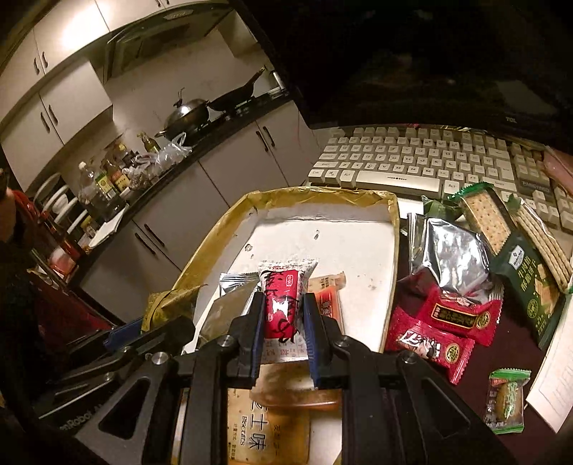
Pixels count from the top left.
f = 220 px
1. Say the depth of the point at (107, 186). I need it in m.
0.773 metres.
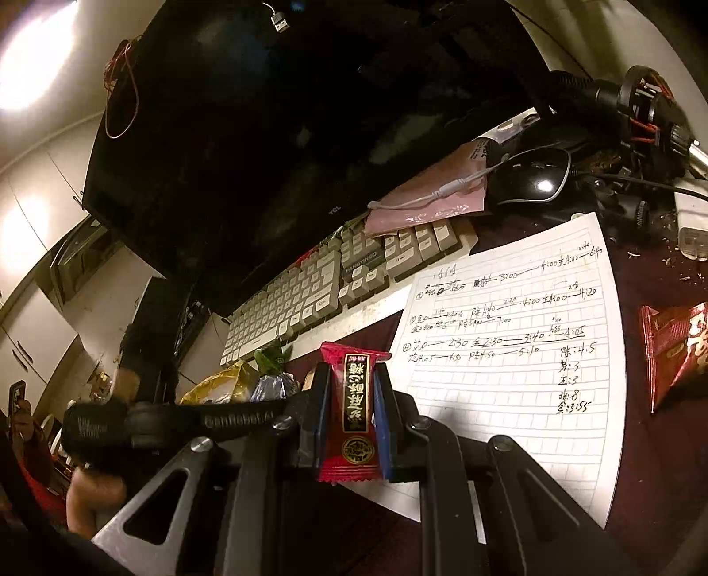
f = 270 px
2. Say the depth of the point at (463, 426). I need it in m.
0.124 metres.
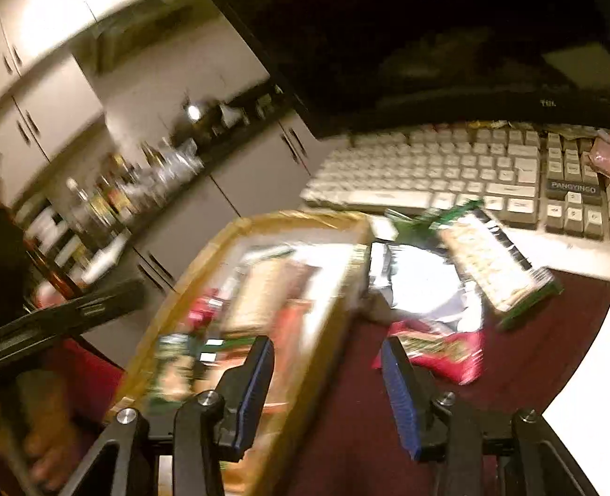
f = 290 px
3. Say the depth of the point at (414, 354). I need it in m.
0.156 metres.
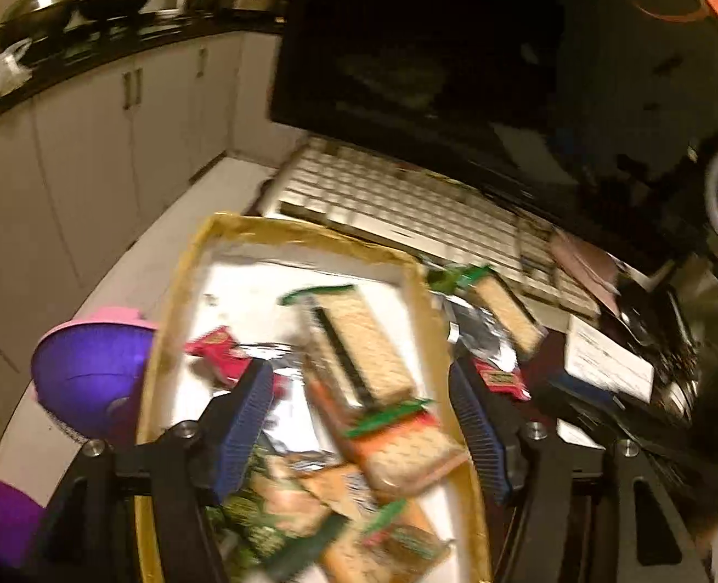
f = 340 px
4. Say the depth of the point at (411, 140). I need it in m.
0.374 metres.
